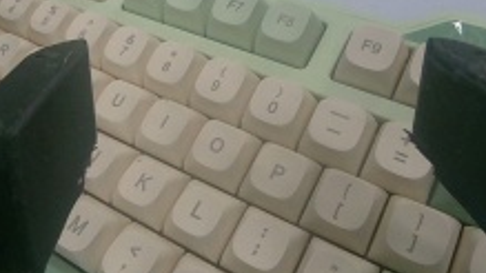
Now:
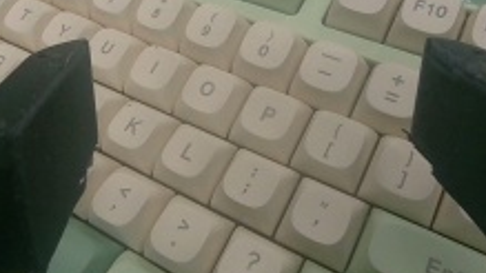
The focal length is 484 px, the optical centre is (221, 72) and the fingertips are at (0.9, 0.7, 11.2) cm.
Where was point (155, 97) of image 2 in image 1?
[165, 152]
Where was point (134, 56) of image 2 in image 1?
[145, 109]
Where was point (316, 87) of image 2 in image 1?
[324, 145]
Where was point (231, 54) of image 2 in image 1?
[241, 110]
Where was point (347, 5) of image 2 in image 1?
[355, 61]
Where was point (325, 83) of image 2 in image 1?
[333, 141]
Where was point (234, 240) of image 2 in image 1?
out of view
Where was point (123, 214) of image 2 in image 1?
out of view
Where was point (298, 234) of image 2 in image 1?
out of view
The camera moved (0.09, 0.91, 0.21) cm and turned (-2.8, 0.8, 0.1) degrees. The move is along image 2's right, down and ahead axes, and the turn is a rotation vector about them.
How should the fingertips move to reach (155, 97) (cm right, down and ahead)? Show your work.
In image 1: (165, 152)
Lens distortion: small
Corrected for the turn = (165, 152) rotated by (2.8, -0.8, -0.1) degrees = (159, 128)
Disparity in y = 128 - 97 = 31 px
Pixels from centre = 128 - 72 = 56 px
Depth = (focal length · move down - pixels from centre · move ahead) / disparity = (484 · 0.91 - 56 · 0.21) / 31 = (440.44 - 11.76) / 31 = 428.68 / 31 = 13.8 cm
Right of the camera = (x - centre x) · depth / focal length = (155 - 221) · 13.8 / 484 = -1.9 cm
Down from the camera = (y - centre y) · depth / focal length = (97 - 72) · 13.8 / 484 = 0.7 cm
From the fingertips = (right, down, depth) - fingertips = (-1.9, 0.7, 13.8) - (0.9, 0.7, 11.2) = (-2.8, 0.0, 2.6) cm
Between the fingers? no
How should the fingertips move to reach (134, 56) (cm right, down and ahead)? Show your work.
In image 1: (145, 109)
Lens distortion: small
Corrected for the turn = (145, 109) rotated by (2.8, -0.8, -0.1) degrees = (138, 85)
Disparity in y = 85 - 56 = 29 px
Pixels from centre = 85 - 72 = 13 px
Depth = (focal length · move down - pixels from centre · move ahead) / disparity = (484 · 0.91 - 13 · 0.21) / 29 = (440.44 - 2.73) / 29 = 437.71 / 29 = 15.1 cm
Right of the camera = (x - centre x) · depth / focal length = (134 - 221) · 15.1 / 484 = -2.7 cm
Down from the camera = (y - centre y) · depth / focal length = (56 - 72) · 15.1 / 484 = -0.5 cm
From the fingertips = (right, down, depth) - fingertips = (-2.7, -0.5, 15.1) - (0.9, 0.7, 11.2) = (-3.6, -1.2, 3.9) cm
Between the fingers? no
